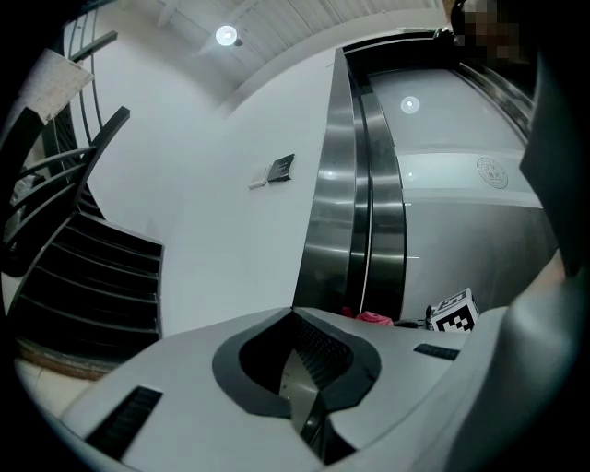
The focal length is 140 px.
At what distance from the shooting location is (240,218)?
0.452m

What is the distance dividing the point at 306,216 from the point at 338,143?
0.566ft

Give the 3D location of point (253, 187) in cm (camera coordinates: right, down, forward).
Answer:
(-14.6, -15.8, 46.3)

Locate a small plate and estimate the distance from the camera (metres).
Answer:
[278,169], 0.399 metres

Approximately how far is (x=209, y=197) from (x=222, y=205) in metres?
0.209

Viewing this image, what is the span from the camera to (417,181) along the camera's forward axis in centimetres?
33.6

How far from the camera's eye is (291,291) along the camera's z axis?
0.851 ft

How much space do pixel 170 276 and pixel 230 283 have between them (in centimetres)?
87.9

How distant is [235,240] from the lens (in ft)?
1.399

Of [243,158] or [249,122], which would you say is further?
[249,122]

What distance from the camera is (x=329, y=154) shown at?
0.856 feet

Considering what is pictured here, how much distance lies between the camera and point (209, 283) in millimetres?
444

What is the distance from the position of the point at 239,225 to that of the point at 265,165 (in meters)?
0.232

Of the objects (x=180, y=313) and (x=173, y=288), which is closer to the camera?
(x=180, y=313)

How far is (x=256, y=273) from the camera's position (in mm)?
327

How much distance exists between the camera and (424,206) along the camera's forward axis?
309 mm

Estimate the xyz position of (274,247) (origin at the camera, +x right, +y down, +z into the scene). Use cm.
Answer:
(-5.1, 3.4, 32.3)

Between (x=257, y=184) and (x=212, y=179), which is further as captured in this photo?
(x=212, y=179)
